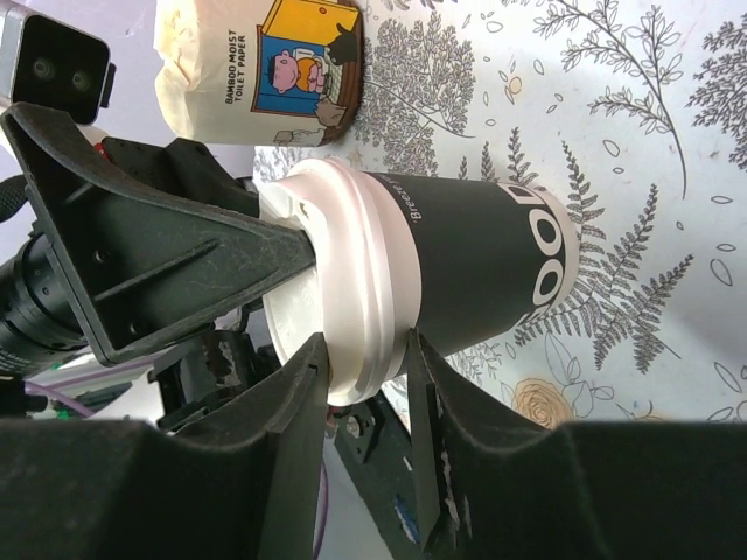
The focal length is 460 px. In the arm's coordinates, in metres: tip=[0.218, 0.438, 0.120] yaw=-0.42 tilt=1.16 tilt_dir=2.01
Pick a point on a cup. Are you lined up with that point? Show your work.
Cup: pixel (455, 259)
Where the gripper would land if it went straight down: (491, 319)
Error right in the image ≈ 0.008 m (measured parallel to the ground, though from here the point appears left of the landing spot)
Error up in the image ≈ 0.027 m
Image right, in the arm's axes = (cos(yaw), sin(yaw)) = (cos(-0.42), sin(-0.42)) = (0.913, -0.408)
Image up, in the arm's axes = (-sin(yaw), cos(yaw)) = (0.408, 0.913)
Move = error right × image right + error up × image up = 0.008 × (0.913, -0.408) + 0.027 × (0.408, 0.913) = (0.018, 0.021) m
Goal = tip + move = (0.218, 0.438) + (0.018, 0.021) = (0.236, 0.459) m
Length of the move = √(0.018² + 0.021²) = 0.028 m
Lined up (within 0.02 m)? 0.028 ≥ 0.02, so no
